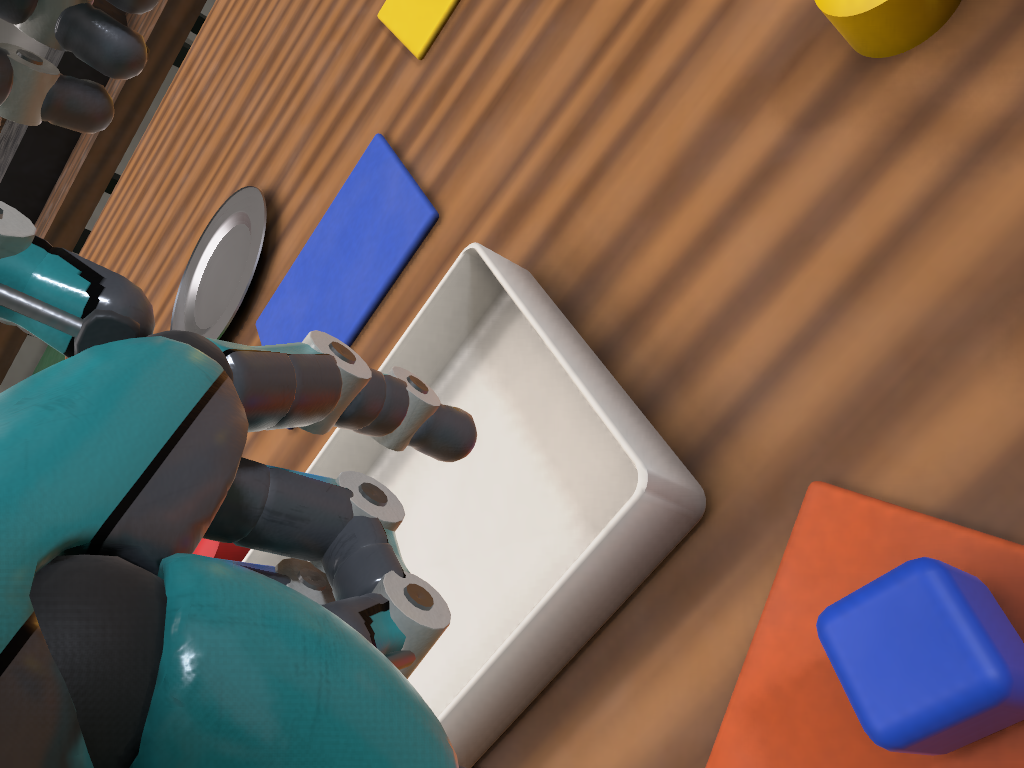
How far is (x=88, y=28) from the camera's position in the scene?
14.0 centimetres

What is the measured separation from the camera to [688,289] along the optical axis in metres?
0.32

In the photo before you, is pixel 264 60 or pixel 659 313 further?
pixel 264 60

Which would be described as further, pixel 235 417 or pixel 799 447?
pixel 799 447

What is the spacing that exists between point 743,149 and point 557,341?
0.328 feet

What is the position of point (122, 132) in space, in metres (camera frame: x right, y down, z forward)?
(-0.668, -0.432, 1.460)

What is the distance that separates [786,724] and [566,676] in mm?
89

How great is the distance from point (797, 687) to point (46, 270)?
21.4cm

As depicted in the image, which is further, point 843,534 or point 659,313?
point 659,313

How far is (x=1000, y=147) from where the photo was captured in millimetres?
245

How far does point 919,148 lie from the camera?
26.4 cm

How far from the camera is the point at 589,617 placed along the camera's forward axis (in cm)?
28.5

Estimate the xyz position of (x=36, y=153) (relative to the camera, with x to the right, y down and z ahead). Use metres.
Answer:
(-0.873, -0.423, 1.562)

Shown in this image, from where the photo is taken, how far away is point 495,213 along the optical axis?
1.396 ft

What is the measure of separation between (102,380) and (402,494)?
0.34m

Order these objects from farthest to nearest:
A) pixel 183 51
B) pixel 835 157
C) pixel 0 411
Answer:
pixel 183 51 → pixel 835 157 → pixel 0 411

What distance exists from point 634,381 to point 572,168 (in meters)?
0.12

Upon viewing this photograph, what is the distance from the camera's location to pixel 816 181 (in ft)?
0.95

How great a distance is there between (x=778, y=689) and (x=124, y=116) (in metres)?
1.51

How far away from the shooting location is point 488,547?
347 millimetres

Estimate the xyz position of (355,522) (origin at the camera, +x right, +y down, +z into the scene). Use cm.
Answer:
(-2.0, 1.8, 10.9)

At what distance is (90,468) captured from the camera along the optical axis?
0.06 m

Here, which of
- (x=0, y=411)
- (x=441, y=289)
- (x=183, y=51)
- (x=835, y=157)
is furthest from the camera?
(x=183, y=51)
